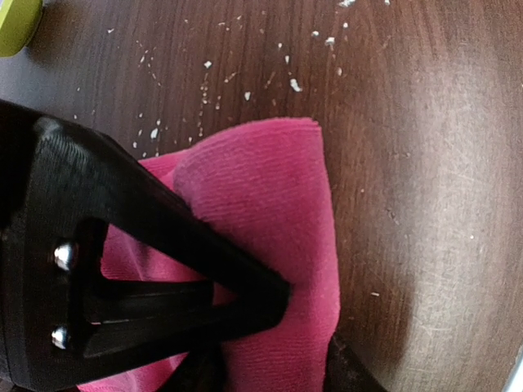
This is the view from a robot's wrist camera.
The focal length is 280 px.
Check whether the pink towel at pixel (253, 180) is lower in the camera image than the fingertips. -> No.
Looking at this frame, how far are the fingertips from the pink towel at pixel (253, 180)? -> About 6.5 centimeters straight-line.
